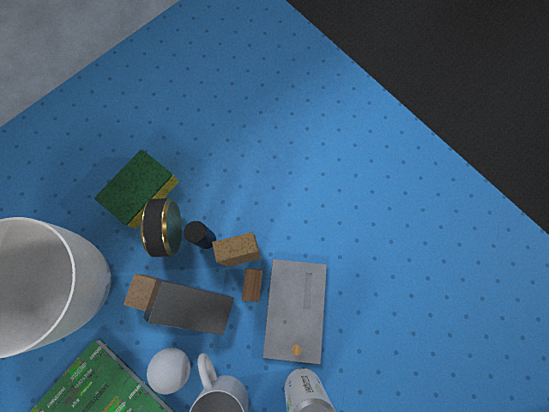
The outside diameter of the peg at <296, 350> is 0.012 meters.
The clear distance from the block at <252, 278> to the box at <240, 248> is 0.009 meters.
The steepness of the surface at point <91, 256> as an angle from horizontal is 86 deg.
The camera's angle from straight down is 13 deg.
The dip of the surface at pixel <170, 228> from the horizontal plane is 89 deg.
